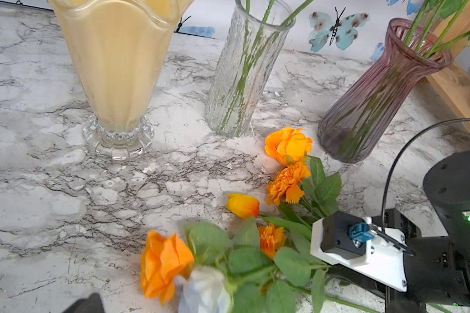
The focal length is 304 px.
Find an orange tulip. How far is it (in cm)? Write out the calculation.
Position in the image: (242, 205)
Opposite edges: (226, 204), (259, 209)
Size in pixels = √((259 − 226)² + (209 − 204)²) = 33 px
Real size ≈ 4.2 cm
Distance from the camera = focal length × real size ÷ size in pixels = 304 × 4.2 ÷ 33 = 38.7 cm
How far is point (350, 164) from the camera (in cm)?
53.3
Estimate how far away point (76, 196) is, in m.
0.361
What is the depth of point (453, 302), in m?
0.249
